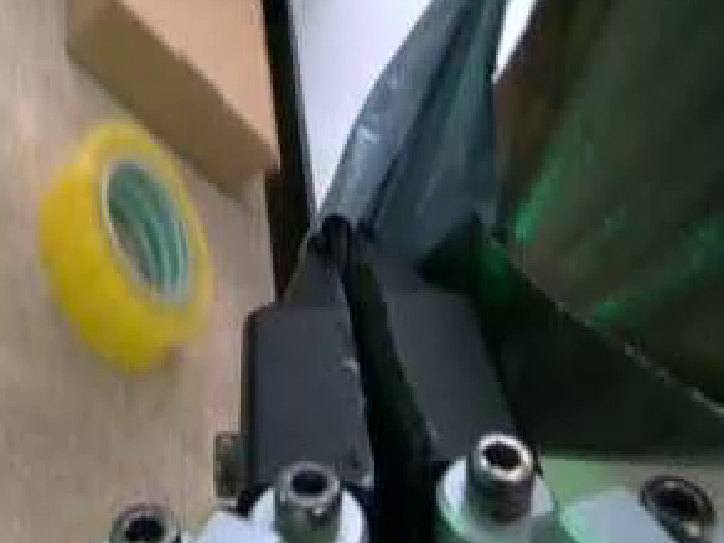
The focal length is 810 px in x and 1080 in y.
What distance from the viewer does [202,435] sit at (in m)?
0.568

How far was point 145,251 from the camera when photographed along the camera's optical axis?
56.6 centimetres

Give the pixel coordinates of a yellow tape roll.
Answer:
(125, 239)

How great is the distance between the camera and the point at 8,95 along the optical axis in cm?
50.6

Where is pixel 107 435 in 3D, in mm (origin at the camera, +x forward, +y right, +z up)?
(488, -160, -77)

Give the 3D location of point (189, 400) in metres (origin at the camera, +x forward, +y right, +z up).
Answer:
(0.571, -0.126, -0.070)

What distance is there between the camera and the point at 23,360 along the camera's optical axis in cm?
44.6

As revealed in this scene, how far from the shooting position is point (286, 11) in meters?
0.866

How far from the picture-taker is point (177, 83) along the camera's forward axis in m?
0.622

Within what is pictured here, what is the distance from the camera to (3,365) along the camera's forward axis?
1.417 ft

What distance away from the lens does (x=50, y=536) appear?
1.383 feet
